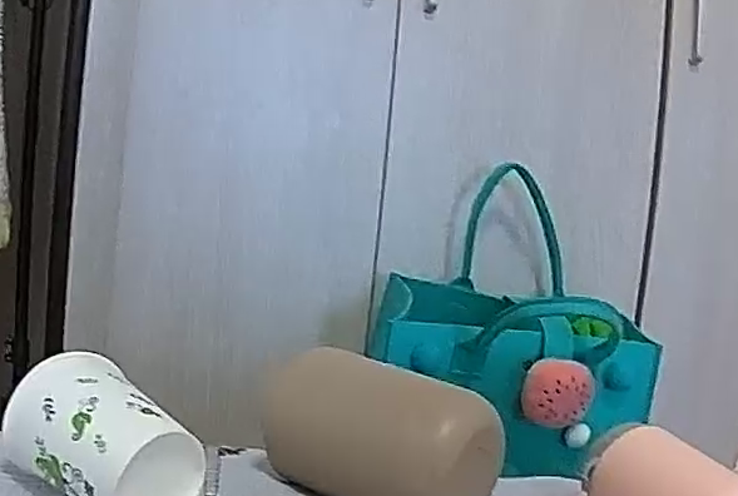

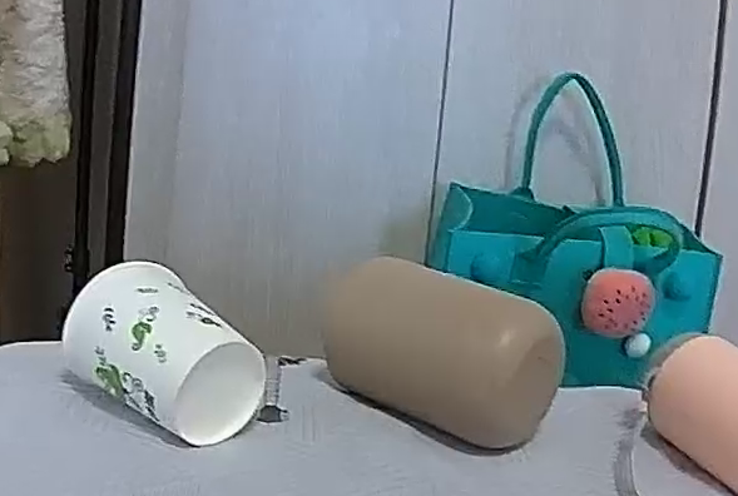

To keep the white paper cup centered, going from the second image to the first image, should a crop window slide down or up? down
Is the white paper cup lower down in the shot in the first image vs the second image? yes
